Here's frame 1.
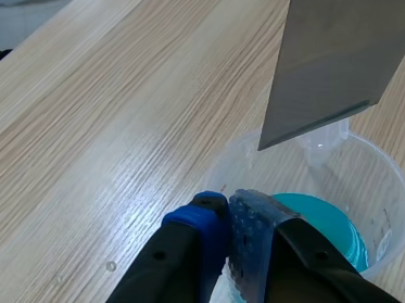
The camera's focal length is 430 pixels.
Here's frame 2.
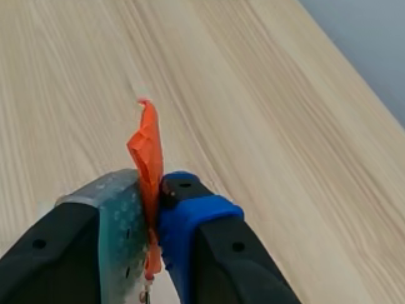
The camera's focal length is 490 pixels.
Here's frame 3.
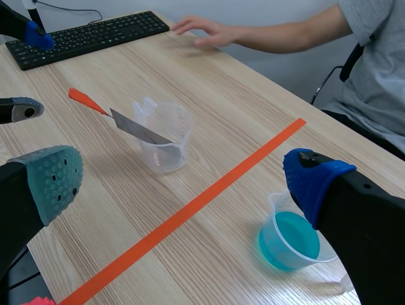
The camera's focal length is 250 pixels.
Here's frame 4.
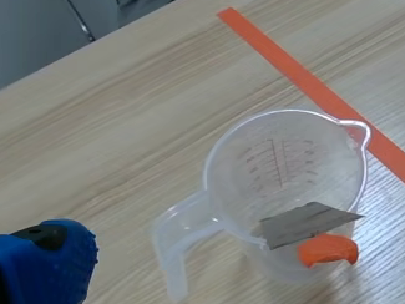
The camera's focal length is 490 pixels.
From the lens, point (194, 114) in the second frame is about 0.42 m away.
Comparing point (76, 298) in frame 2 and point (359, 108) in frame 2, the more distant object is point (359, 108) in frame 2.
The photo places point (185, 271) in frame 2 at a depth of 0.11 m.
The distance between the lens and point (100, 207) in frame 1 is 0.30 m.
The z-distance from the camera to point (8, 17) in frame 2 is 0.44 m.
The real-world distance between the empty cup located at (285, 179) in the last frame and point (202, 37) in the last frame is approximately 0.25 m.
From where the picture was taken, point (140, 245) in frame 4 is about 0.37 m away.
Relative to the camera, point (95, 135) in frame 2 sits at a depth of 0.38 m.
